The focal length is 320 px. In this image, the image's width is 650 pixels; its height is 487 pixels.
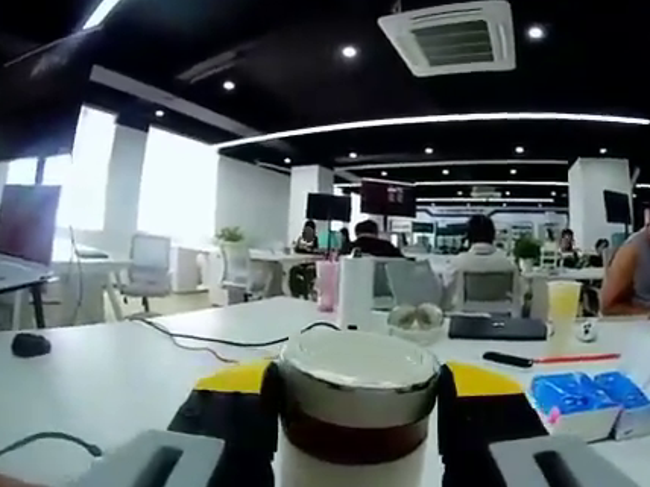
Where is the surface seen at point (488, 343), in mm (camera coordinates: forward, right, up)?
(726, 415, -268)

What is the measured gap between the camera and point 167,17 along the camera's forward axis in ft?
7.419

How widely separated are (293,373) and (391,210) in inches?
127.77

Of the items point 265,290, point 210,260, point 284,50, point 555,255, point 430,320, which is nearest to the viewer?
point 430,320

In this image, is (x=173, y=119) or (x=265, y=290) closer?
(x=265, y=290)

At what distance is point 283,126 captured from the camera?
5.114 metres

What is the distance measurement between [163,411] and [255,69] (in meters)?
3.790

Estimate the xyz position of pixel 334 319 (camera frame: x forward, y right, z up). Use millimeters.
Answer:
(1021, 30, -246)

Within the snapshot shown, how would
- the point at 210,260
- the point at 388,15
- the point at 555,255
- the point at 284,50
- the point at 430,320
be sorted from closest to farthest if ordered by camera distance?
the point at 430,320 → the point at 388,15 → the point at 555,255 → the point at 284,50 → the point at 210,260

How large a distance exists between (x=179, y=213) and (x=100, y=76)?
9.079ft

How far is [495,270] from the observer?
192.7cm

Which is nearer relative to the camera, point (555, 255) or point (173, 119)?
point (555, 255)

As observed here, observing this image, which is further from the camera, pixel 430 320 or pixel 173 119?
pixel 173 119

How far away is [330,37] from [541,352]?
306.2cm

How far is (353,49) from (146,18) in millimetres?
2176

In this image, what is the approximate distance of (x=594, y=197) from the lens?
12.027 ft

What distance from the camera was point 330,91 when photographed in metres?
3.777

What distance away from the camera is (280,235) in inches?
260.78

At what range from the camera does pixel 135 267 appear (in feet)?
9.392

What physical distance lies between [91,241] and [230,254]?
7.225 feet

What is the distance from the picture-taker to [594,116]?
2626 millimetres

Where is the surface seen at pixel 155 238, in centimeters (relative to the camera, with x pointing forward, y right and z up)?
(302.9, -177.6, 2.1)

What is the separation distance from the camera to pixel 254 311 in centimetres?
105.6
